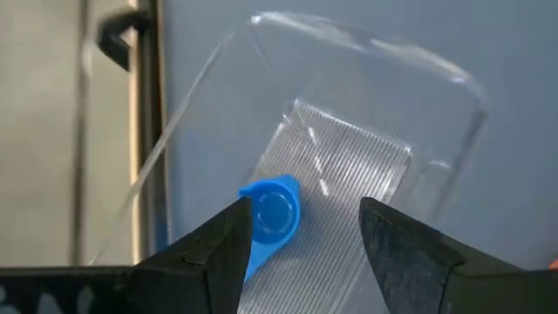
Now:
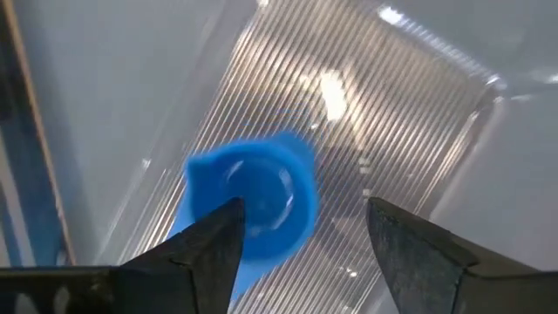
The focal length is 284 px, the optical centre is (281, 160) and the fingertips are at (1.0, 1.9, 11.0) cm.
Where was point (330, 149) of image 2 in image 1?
[315, 194]
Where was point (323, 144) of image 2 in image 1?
[312, 191]
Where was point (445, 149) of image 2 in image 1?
[389, 185]
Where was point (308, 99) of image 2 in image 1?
[305, 162]
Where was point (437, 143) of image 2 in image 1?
[384, 180]
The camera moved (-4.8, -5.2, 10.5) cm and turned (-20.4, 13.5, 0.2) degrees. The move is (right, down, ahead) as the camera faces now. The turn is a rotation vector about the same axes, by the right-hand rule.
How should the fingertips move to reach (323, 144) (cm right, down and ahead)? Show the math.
Match in image 1: (312, 191)
Lens distortion: small
With the camera's turn undone = (312, 191) rotated by (20.4, -13.5, -0.2) degrees = (244, 88)
Parallax in x = 244 - 323 = -79 px
Pixels from centre = 244 - 281 = -37 px
Depth = (focal length * move right - pixels from centre * move ahead) / parallax = (284 * (-4.8) - (-37) * 10.5) / (-79) = (-1363.2 - (-388.5)) / (-79) = -974.7 / (-79) = 12.3 cm
Right of the camera = (x - centre x) * depth / focal length = (323 - 281) * 12.3 / 284 = 1.8 cm
Down from the camera = (y - centre y) * depth / focal length = (144 - 160) * 12.3 / 284 = -0.7 cm
Offset = (right, down, depth) - fingertips = (1.8, -0.7, 12.3) - (1.0, 1.9, 11.0) = (0.8, -2.6, 1.3) cm
Would the fingertips close on that exact spot? no
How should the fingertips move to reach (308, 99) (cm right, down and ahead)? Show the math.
Match in image 1: (305, 162)
Lens distortion: small
With the camera's turn undone = (305, 162) rotated by (20.4, -13.5, -0.2) degrees = (236, 56)
Parallax in x = 236 - 308 = -72 px
Pixels from centre = 236 - 281 = -45 px
Depth = (focal length * move right - pixels from centre * move ahead) / parallax = (284 * (-4.8) - (-45) * 10.5) / (-72) = (-1363.2 - (-472.5)) / (-72) = -890.7 / (-72) = 12.4 cm
Right of the camera = (x - centre x) * depth / focal length = (308 - 281) * 12.4 / 284 = 1.2 cm
Down from the camera = (y - centre y) * depth / focal length = (99 - 160) * 12.4 / 284 = -2.7 cm
Offset = (right, down, depth) - fingertips = (1.2, -2.7, 12.4) - (1.0, 1.9, 11.0) = (0.2, -4.6, 1.4) cm
Would the fingertips close on that exact spot? no
